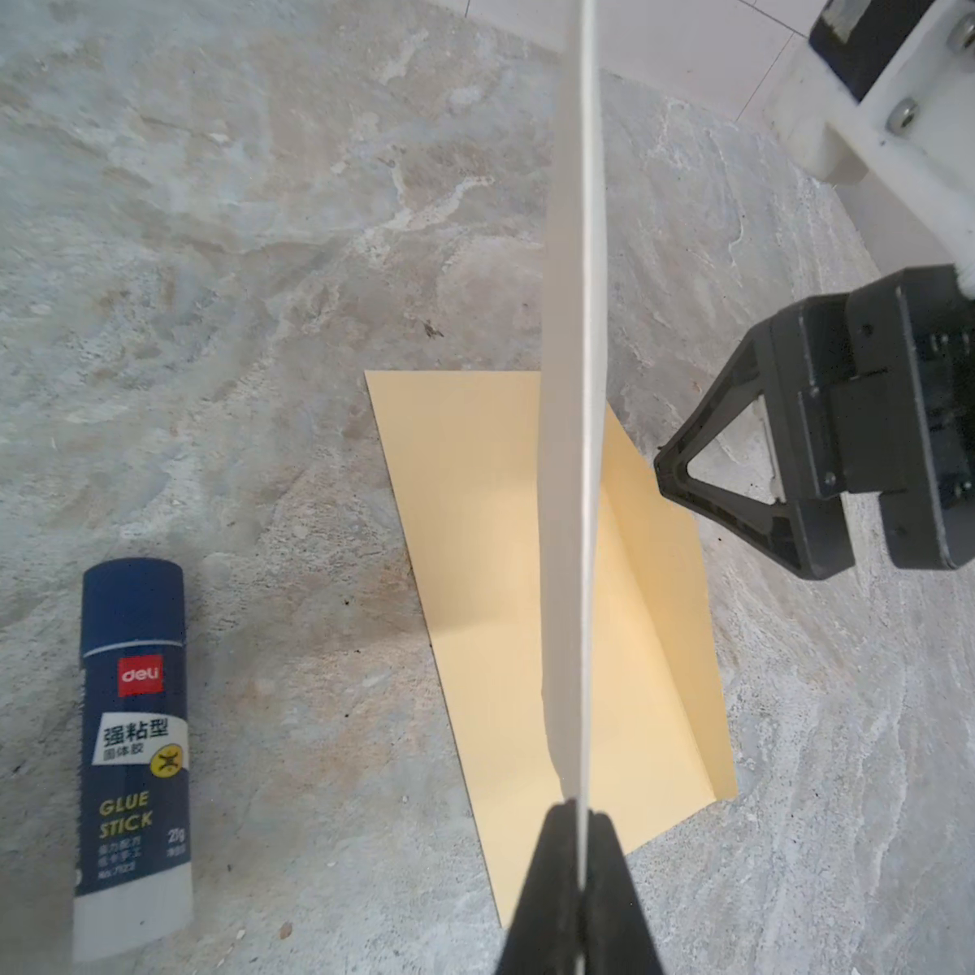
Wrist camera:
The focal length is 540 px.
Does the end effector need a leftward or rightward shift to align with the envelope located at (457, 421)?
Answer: Left!
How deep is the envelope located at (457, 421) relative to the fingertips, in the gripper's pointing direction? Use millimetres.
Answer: Around 196 millimetres to go.
